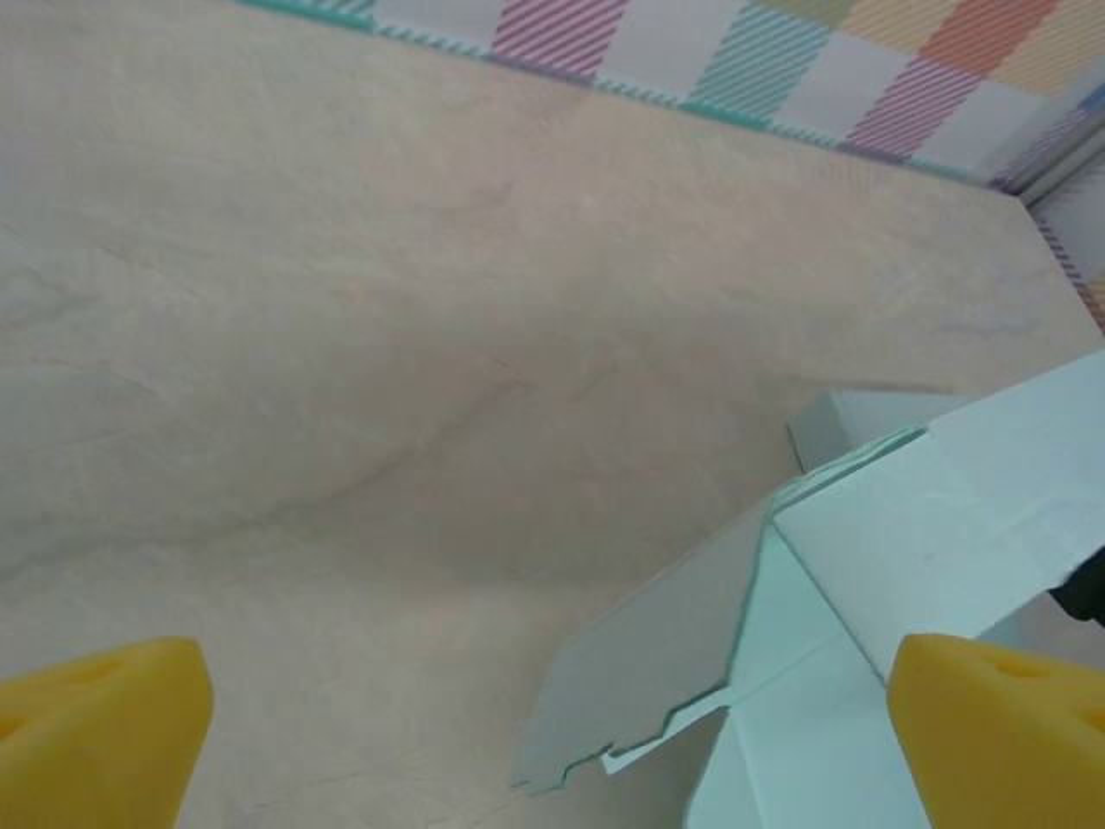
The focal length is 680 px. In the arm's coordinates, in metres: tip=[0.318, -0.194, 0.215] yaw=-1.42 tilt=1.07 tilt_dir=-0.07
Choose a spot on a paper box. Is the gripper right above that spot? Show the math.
Paper box: pixel (929, 531)
Going straight down, the gripper lands at: (346, 787)
Gap right in the image ~ 0.082 m
Gap up in the image ~ 0.032 m
Image right, in the arm's axes = (cos(yaw), sin(yaw)) = (cos(-1.42), sin(-1.42)) = (0.150, -0.989)
Image up, in the arm's axes = (-sin(yaw), cos(yaw)) = (0.989, 0.150)
Move = gap right * image right + gap up * image up = 0.082 * (0.150, -0.989) + 0.032 * (0.989, 0.150) = (0.044, -0.076) m
Target = tip + move = (0.318, -0.194) + (0.044, -0.076) = (0.362, -0.270) m
Length of the move = sqrt(0.044**2 + (-0.076)**2) = 0.088 m
Lined up (within 0.02 m)? 0.088 >= 0.02, so no
